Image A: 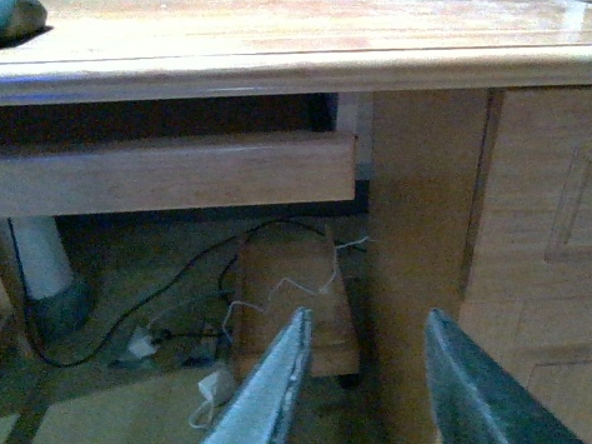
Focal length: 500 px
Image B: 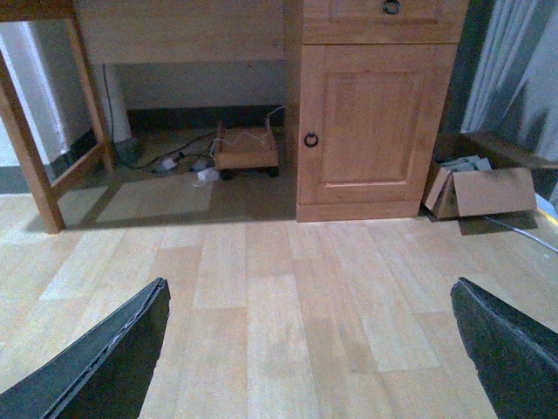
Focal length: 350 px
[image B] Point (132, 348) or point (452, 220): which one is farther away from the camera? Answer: point (452, 220)
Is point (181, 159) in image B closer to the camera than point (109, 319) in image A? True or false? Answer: false
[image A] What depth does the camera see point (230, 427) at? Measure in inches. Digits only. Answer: 2.7
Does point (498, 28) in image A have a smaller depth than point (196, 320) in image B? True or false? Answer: true
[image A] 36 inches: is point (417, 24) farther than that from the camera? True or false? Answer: false
